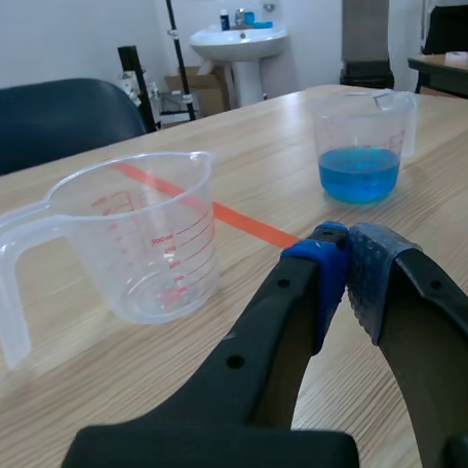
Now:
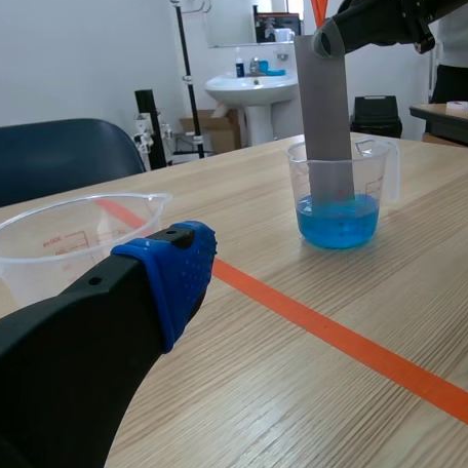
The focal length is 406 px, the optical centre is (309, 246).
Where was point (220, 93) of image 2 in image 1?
[205, 49]
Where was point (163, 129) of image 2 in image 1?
[150, 88]
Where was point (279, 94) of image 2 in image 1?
[267, 48]
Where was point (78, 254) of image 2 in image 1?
[145, 210]
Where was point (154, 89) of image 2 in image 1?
[137, 45]
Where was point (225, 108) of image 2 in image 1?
[211, 64]
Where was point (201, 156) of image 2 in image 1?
[193, 115]
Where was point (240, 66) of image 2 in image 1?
[225, 18]
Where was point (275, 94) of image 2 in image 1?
[263, 49]
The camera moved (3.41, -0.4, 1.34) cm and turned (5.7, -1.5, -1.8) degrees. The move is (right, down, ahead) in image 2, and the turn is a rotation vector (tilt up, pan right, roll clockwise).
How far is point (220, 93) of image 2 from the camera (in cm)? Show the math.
In image 1: (205, 49)
Lens distortion: small
With the camera's turn undone = (205, 49) rotated by (-5.7, 1.5, 1.8) degrees = (226, 95)
Parallax in x = 226 − 220 = 6 px, too small to triangulate
Depth by eye ≈ 241.0 cm
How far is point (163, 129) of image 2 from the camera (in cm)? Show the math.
In image 1: (150, 88)
Lens distortion: small
With the camera's turn undone = (150, 88) rotated by (-5.7, 1.5, 1.8) degrees = (171, 130)
Parallax in x = 171 − 163 = 8 px, too small to triangulate
Depth by eye ≈ 196.0 cm
